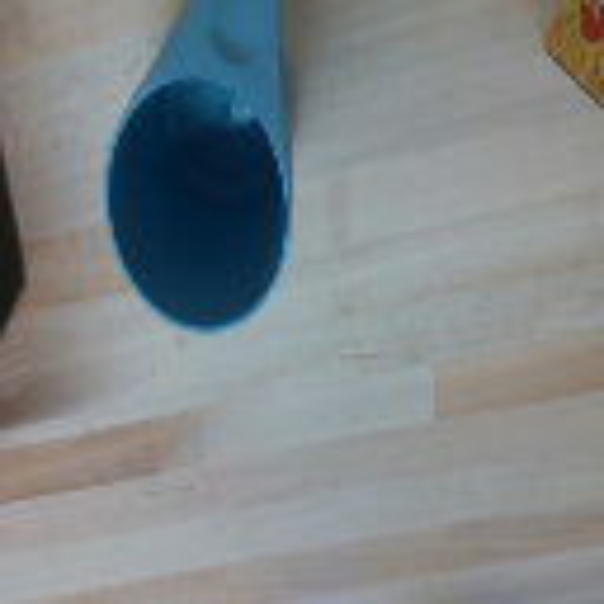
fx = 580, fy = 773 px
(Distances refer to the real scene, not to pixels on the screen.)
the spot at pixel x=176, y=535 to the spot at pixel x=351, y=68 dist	0.283 m
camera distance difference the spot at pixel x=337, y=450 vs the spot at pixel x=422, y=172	0.065 m
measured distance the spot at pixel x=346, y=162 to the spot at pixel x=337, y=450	0.156 m
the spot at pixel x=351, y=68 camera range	0.332 m
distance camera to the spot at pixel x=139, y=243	0.245 m
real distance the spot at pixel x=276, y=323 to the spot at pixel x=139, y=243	0.150 m
